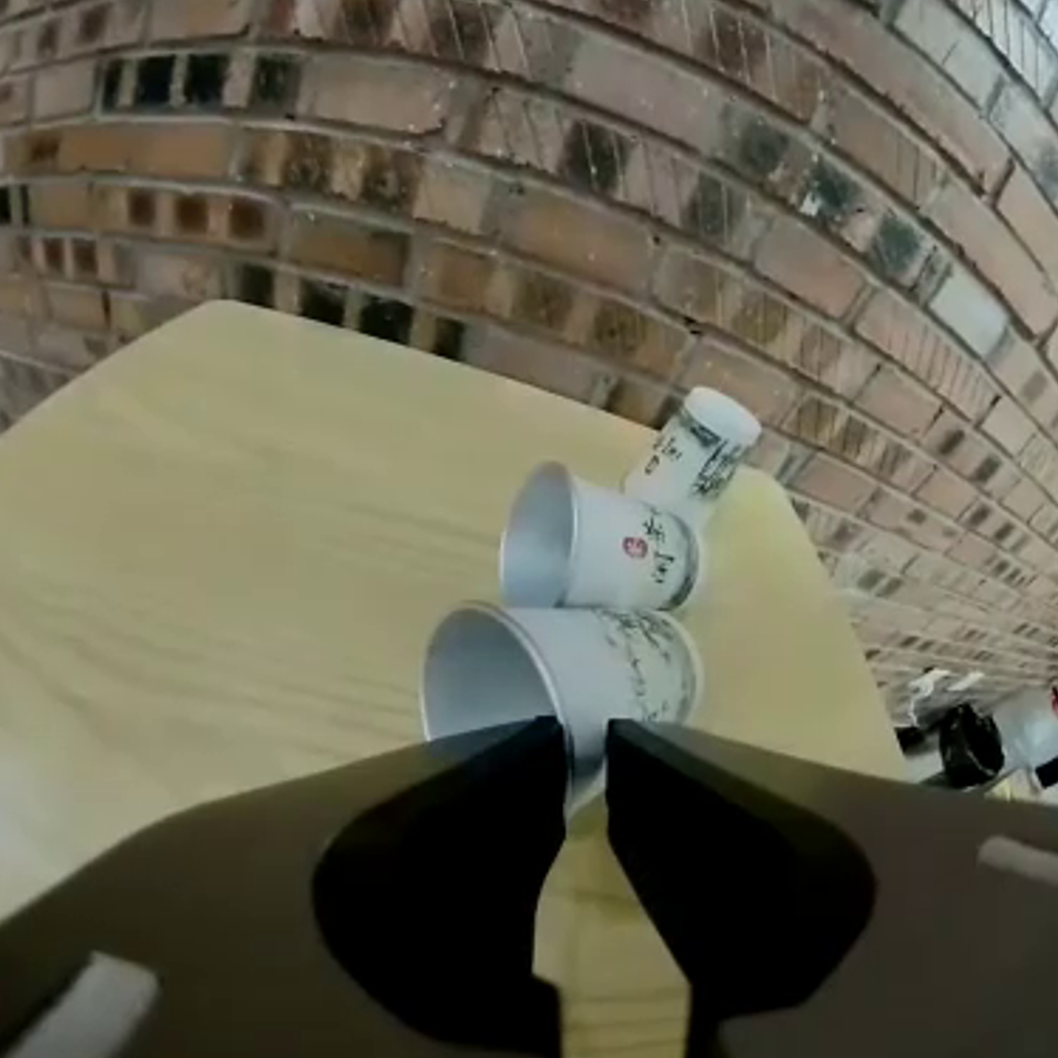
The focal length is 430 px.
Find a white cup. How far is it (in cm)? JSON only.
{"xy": [581, 544], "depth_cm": 16.5}
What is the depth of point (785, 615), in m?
0.287
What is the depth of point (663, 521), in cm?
20.1
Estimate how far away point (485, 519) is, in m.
0.247
